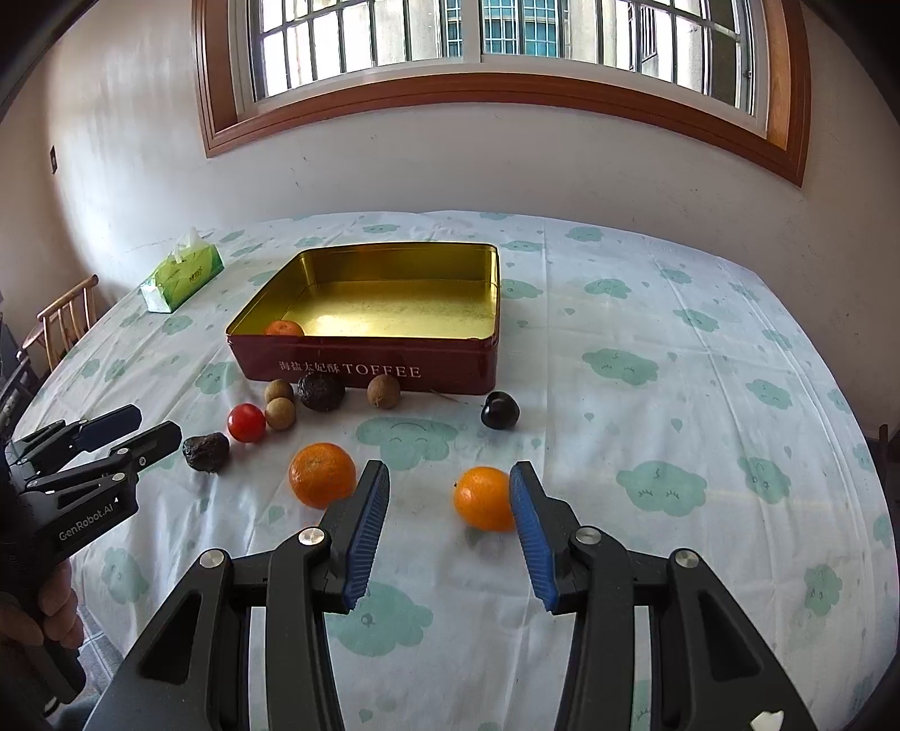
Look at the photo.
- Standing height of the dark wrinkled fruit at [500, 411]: 2.0 centimetres
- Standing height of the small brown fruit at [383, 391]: 2.1 centimetres
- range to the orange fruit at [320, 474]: 18.3 centimetres
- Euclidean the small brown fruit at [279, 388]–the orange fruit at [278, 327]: 6.8 centimetres
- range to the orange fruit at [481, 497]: 17.4 centimetres
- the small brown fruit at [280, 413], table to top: 2.0 centimetres
